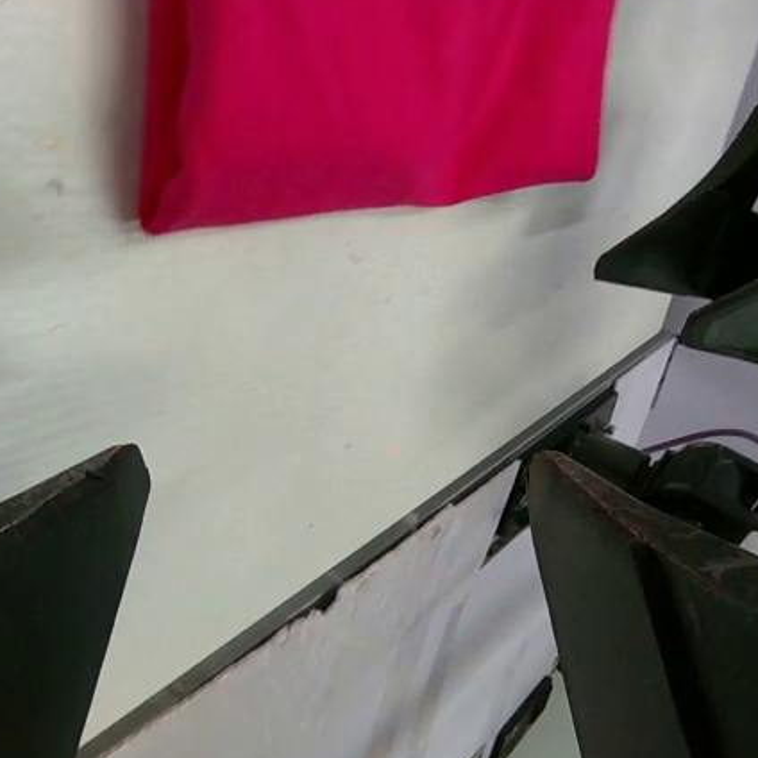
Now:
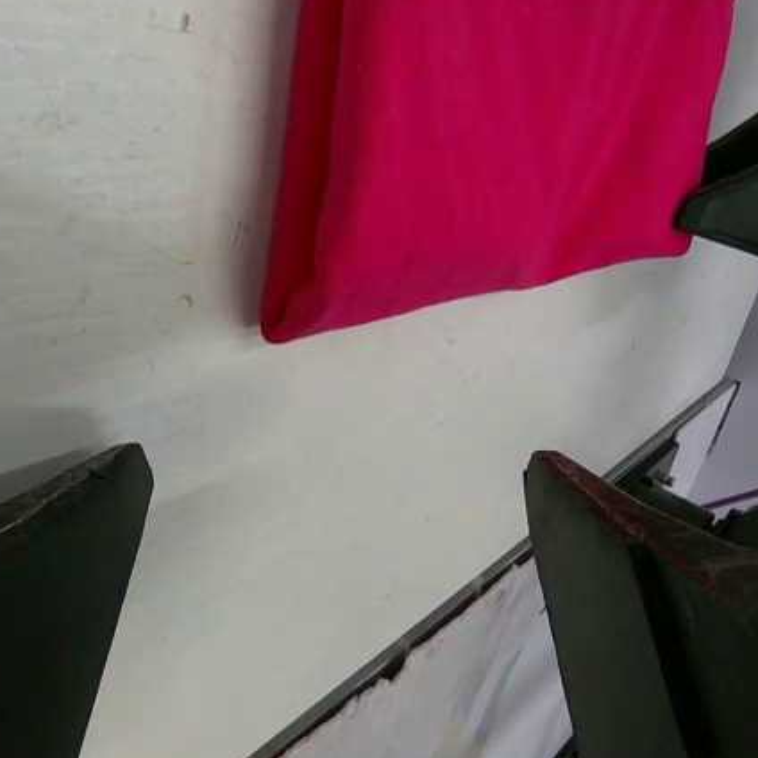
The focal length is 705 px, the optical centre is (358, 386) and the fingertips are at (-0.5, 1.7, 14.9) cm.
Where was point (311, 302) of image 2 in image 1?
[182, 193]
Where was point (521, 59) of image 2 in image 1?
out of view
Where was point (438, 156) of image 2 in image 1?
[305, 47]
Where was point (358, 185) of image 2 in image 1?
[214, 65]
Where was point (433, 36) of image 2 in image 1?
out of view
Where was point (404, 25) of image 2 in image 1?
out of view
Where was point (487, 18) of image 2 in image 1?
out of view
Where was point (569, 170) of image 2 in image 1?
[456, 80]
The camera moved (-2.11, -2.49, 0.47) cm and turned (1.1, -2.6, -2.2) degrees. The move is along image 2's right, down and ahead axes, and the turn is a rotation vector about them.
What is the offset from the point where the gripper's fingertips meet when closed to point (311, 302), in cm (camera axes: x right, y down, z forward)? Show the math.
Match in image 1: (182, 193)
Lens distortion: small
With the camera's turn undone = (182, 193) rotated by (-1.1, 2.6, 2.2) degrees = (224, 203)
Shift in y = 203 - 302 = -99 px
Pixels from centre = 203 - 386 = -183 px
Depth = (focal length * move down - pixels from centre * move ahead) / shift = (705 * (-2.49) - (-183) * 0.47) / (-99) = (-1755.45 - (-86.01)) / (-99) = -1669.44 / (-99) = 16.9 cm
Right of the camera = (x - centre x) * depth / focal length = (311 - 358) * 16.9 / 705 = -1.1 cm
Down from the camera = (y - centre y) * depth / focal length = (302 - 386) * 16.9 / 705 = -2.0 cm
Offset = (right, down, depth) - fingertips = (-1.1, -2.0, 16.9) - (-0.5, 1.7, 14.9) = (-0.6, -3.7, 2.0) cm
Would closing now pinch that exact spot? no
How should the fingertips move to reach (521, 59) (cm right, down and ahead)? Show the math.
Match in image 1: out of view, so can't triangulate
Depth by eye ≈ 18.1 cm
Right of the camera = (x - centre x) * depth / focal length = (521 - 358) * 18.1 / 705 = 4.2 cm
Down from the camera = (y - centre y) * depth / focal length = (59 - 386) * 18.1 / 705 = -8.4 cm
Offset = (right, down, depth) - fingertips = (4.2, -8.4, 18.1) - (-0.5, 1.7, 14.9) = (4.7, -10.1, 3.2) cm
Would closing now pinch that exact spot? no
